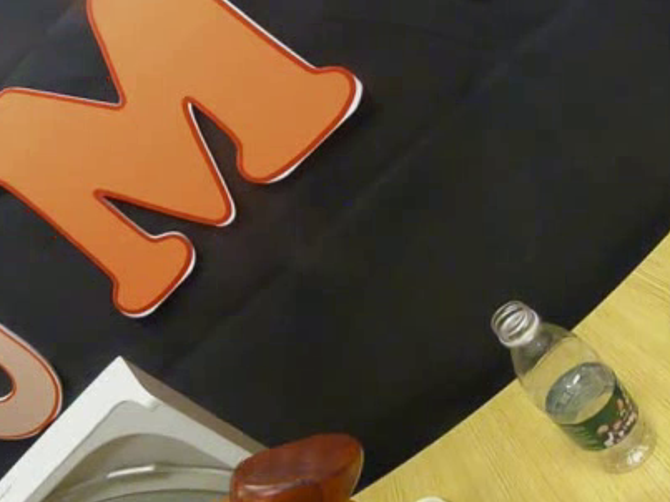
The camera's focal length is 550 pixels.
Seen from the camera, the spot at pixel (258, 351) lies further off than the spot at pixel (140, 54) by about 128 mm.
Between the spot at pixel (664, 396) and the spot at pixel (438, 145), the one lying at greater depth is the spot at pixel (438, 145).
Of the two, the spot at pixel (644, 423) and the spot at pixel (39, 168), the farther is the spot at pixel (39, 168).
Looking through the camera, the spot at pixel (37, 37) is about 435 mm away.
